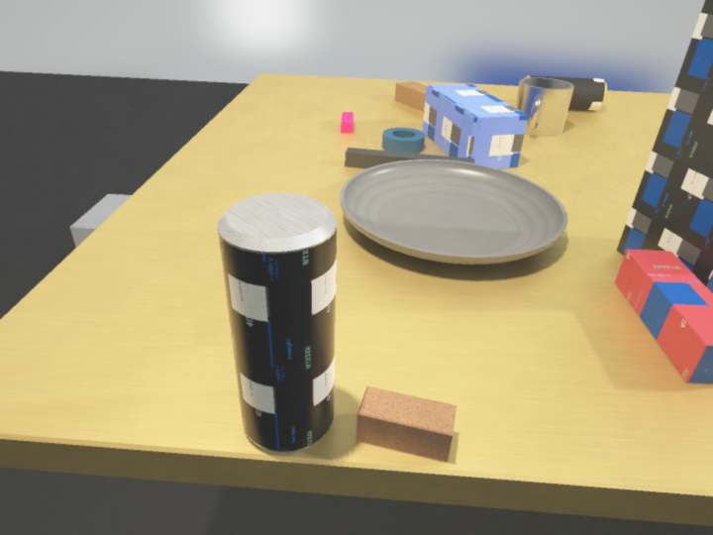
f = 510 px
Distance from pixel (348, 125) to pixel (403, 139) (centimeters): 10.6cm
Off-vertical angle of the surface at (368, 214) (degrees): 71°
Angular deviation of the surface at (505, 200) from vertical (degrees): 71°
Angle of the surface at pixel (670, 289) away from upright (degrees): 90°
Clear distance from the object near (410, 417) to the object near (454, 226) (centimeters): 15.6cm
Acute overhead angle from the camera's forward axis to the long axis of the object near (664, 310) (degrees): 0°
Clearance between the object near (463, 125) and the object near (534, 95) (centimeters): 6.7cm
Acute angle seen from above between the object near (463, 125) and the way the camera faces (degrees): 15°
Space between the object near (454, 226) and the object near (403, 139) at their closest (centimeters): 8.5cm
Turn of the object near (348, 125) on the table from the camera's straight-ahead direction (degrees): 1°
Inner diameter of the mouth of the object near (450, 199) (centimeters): 21.3cm
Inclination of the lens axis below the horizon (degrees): 32°
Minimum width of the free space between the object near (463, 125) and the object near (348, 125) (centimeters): 10.4cm
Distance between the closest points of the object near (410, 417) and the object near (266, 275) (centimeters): 1.5cm
